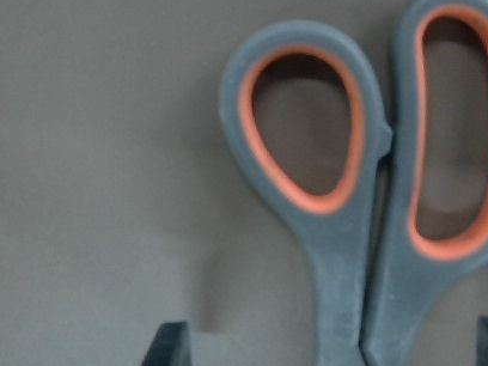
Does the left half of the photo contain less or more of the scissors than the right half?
less
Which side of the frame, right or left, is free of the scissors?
left
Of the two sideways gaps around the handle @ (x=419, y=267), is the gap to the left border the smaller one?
no
